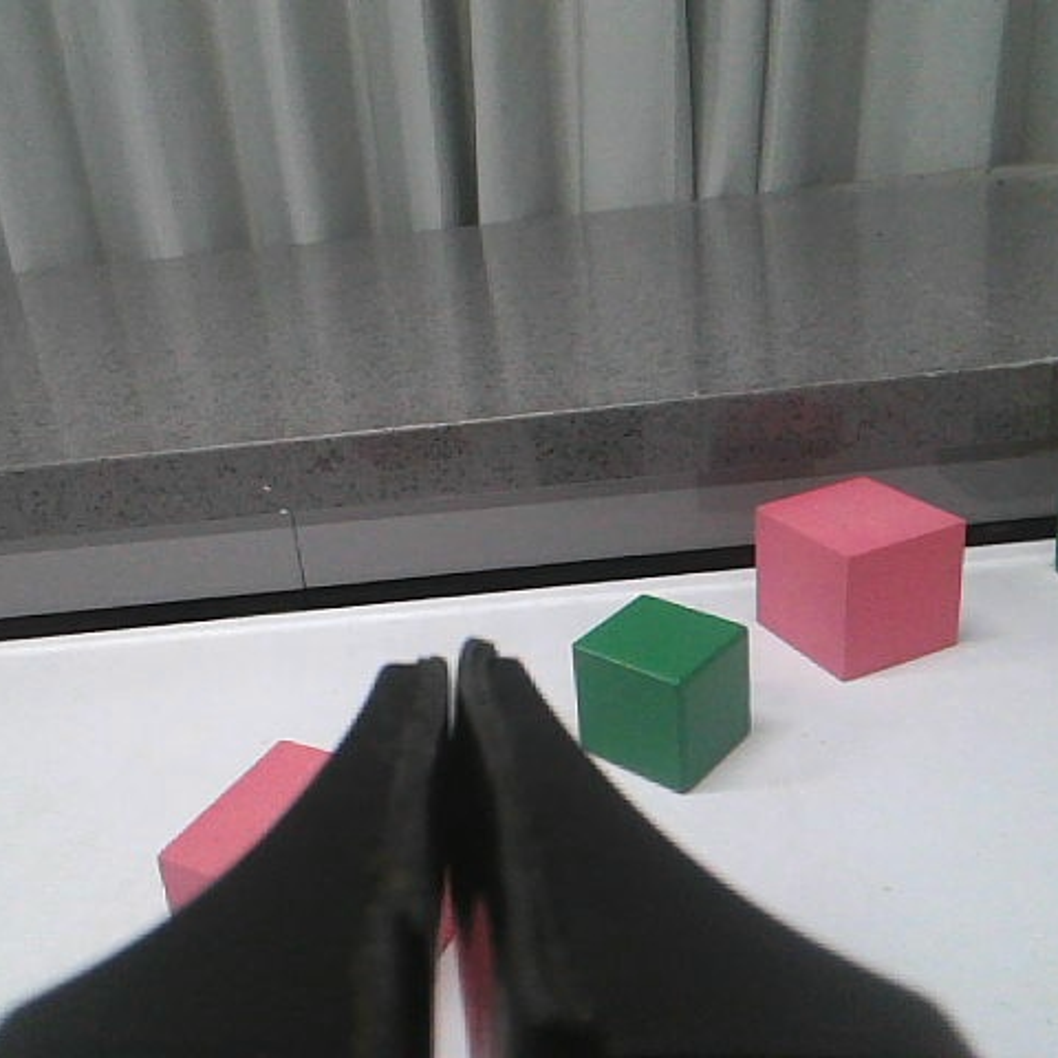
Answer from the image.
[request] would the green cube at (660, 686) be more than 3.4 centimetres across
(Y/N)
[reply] Y
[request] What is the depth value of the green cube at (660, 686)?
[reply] 392 millimetres
